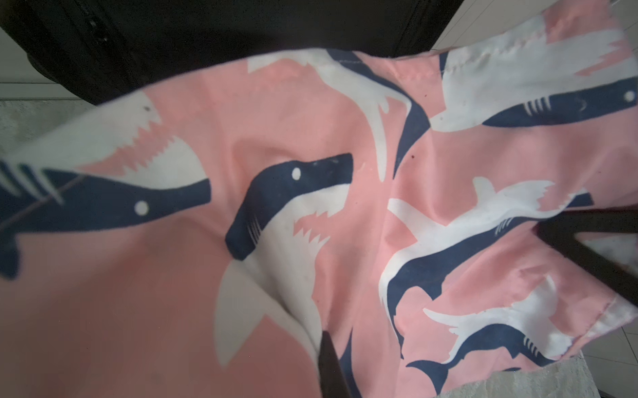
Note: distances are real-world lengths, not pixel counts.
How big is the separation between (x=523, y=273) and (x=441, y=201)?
0.372 feet

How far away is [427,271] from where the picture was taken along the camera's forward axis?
5.60 inches

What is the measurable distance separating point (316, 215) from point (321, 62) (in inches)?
2.16

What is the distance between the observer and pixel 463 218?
0.13 m

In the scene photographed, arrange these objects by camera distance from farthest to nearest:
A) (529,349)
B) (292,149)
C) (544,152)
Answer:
(529,349) > (544,152) > (292,149)

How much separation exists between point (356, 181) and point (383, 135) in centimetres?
2.1

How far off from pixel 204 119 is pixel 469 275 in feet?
0.58

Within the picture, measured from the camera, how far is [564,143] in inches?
4.52

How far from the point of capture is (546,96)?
0.365 feet

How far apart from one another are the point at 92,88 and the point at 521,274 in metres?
0.38

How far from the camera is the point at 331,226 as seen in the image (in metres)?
0.10

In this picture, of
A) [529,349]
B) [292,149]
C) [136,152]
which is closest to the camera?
[136,152]

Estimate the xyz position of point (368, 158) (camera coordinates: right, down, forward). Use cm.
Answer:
(2.0, -1.5, 9.7)

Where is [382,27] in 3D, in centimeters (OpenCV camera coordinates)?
(7.7, -19.7, 29.4)

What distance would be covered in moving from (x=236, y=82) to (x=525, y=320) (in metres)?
0.25

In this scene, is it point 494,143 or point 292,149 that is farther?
point 494,143

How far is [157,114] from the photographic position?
6.3 cm

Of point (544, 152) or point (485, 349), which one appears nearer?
point (544, 152)

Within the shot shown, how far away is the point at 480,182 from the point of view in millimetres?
120

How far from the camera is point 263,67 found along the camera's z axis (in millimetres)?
79

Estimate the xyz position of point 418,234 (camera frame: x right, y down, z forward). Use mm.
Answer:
(54, 19, 126)

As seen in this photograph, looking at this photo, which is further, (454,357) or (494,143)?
(454,357)

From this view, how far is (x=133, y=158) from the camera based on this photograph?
0.06m
